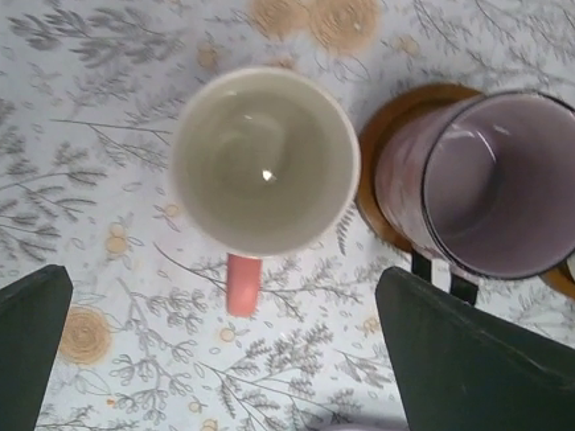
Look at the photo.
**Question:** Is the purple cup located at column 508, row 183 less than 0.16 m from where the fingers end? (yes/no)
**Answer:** No.

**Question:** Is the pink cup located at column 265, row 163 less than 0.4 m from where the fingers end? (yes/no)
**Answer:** Yes.

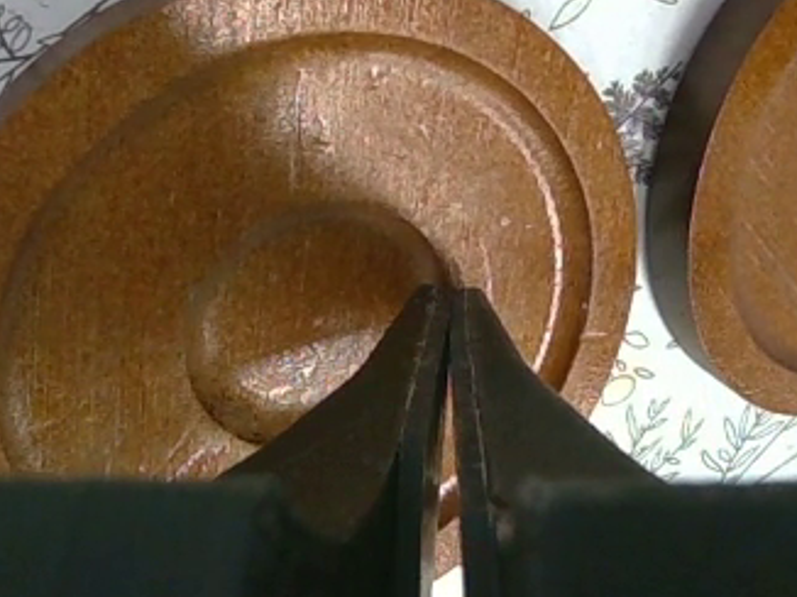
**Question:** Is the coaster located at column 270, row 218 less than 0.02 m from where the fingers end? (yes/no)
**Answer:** No.

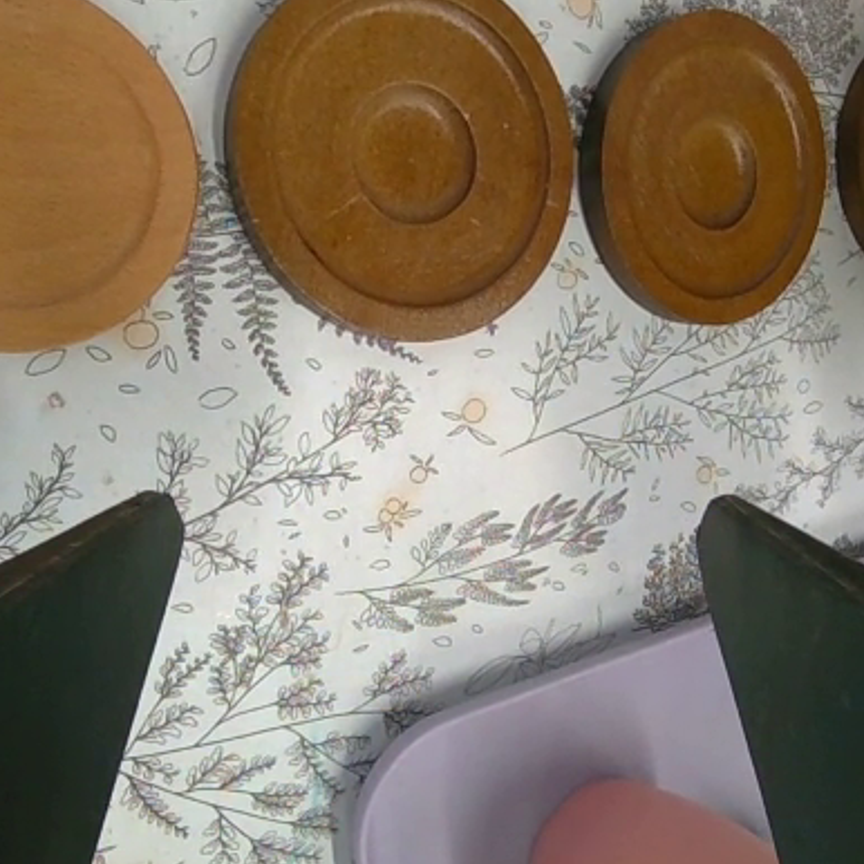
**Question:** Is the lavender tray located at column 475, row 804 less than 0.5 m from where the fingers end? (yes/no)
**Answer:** Yes.

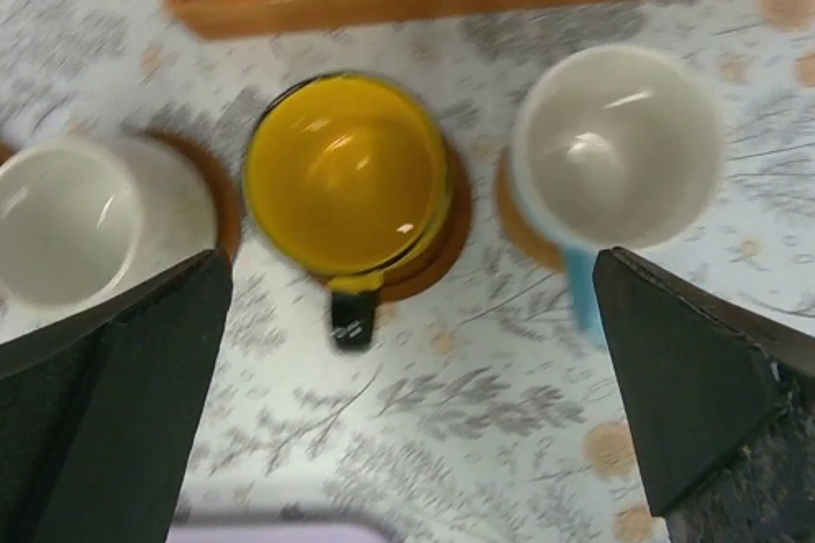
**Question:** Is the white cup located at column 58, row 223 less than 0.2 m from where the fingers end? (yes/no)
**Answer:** No.

